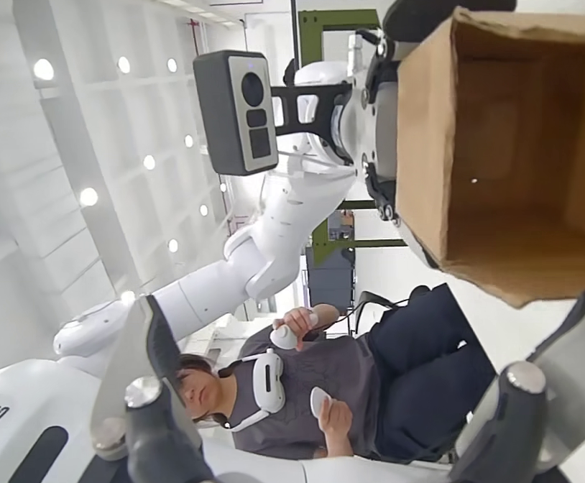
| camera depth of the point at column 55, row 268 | 477.9 cm. |
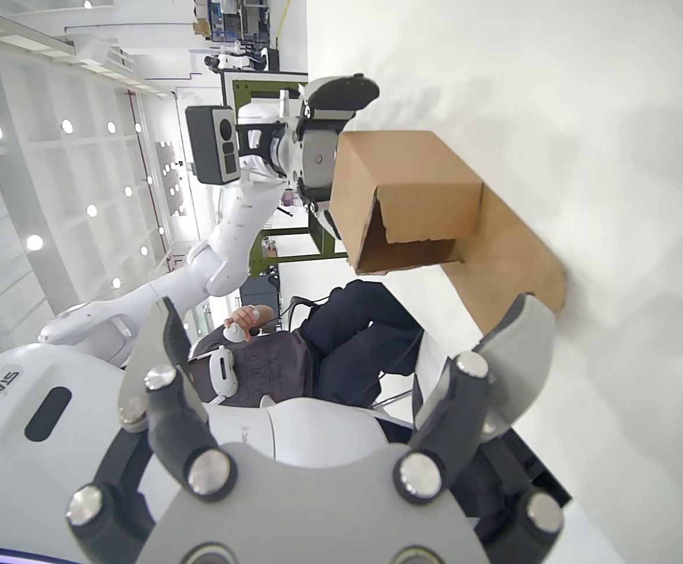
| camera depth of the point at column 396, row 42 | 25.6 cm. |
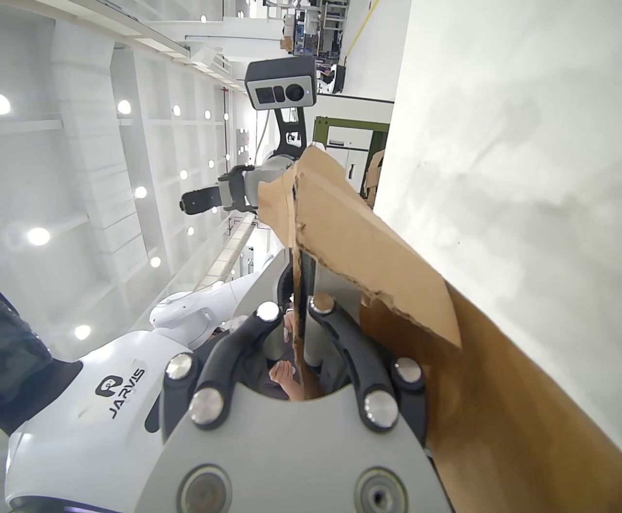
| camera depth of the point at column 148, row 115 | 471.9 cm. |
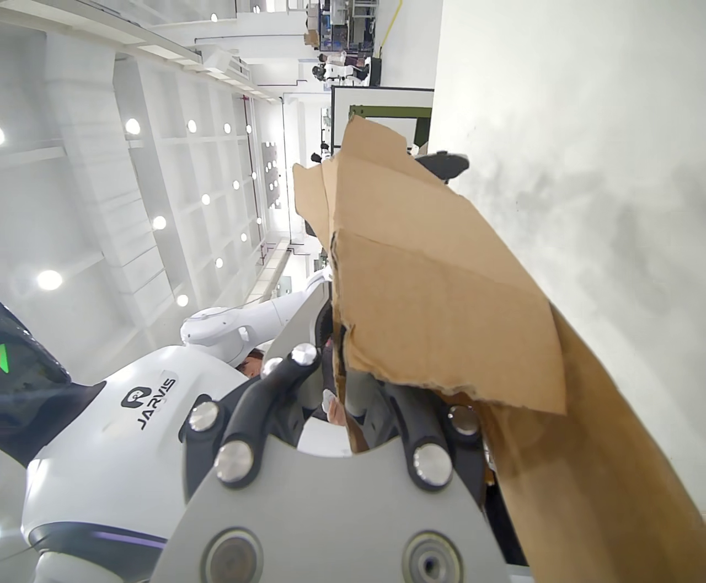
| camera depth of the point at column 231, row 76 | 541.0 cm. |
